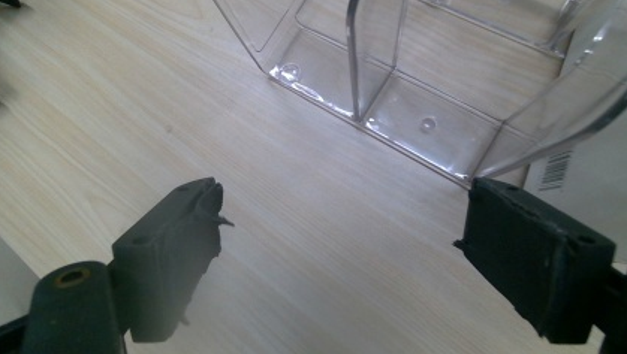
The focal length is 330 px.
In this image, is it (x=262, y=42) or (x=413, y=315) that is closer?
(x=413, y=315)

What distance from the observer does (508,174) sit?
201 millimetres

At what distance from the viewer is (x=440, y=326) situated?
0.192m

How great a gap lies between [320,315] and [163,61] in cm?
22.3

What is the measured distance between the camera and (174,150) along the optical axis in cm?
24.2

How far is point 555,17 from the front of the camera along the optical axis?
0.672ft

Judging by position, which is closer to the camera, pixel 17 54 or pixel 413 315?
pixel 413 315

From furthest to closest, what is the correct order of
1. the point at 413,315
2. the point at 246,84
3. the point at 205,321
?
the point at 246,84
the point at 205,321
the point at 413,315

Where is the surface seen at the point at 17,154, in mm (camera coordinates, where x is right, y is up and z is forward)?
(-249, 19, 271)

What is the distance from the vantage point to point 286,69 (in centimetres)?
23.4

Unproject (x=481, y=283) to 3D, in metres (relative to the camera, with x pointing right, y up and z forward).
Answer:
(0.099, -0.063, 0.191)

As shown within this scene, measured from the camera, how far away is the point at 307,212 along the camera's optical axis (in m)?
0.217

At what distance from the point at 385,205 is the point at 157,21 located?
9.15 inches

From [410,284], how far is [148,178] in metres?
0.199

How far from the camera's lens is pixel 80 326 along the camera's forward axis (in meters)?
0.051

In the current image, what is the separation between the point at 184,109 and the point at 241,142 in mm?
55

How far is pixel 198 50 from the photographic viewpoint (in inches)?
9.89

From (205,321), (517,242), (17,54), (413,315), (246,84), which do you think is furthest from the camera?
(17,54)

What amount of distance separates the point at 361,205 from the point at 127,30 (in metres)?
0.240

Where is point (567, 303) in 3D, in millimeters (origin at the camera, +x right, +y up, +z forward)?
(50, -25, 64)

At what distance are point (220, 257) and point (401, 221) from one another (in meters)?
0.124

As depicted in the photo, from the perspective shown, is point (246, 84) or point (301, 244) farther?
point (246, 84)

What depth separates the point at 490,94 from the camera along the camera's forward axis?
205 mm
